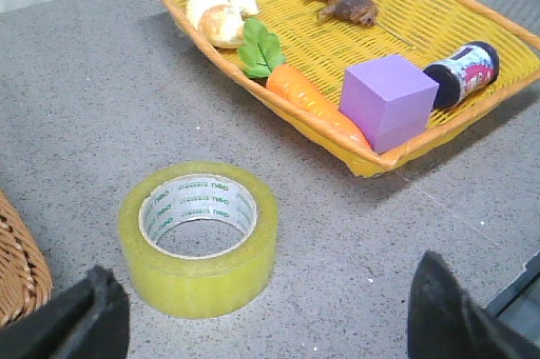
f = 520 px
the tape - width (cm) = 10.3
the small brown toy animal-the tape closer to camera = tape
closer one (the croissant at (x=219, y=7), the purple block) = purple block
